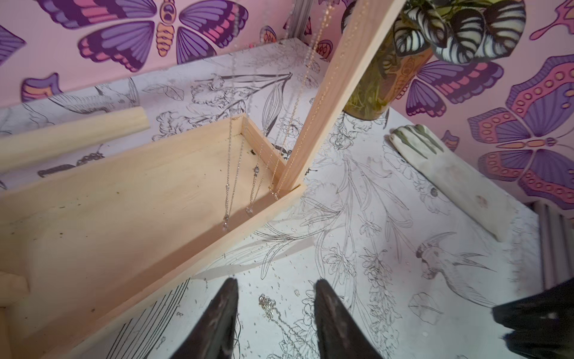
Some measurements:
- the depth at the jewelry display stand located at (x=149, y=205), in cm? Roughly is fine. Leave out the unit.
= 24
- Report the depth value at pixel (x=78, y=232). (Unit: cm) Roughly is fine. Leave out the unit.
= 21
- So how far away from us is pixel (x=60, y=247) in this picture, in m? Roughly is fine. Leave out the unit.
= 0.20
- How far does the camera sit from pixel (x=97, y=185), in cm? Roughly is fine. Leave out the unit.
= 24
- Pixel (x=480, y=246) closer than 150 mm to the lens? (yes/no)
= no
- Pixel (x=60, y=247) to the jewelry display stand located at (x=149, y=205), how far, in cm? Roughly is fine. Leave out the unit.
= 8
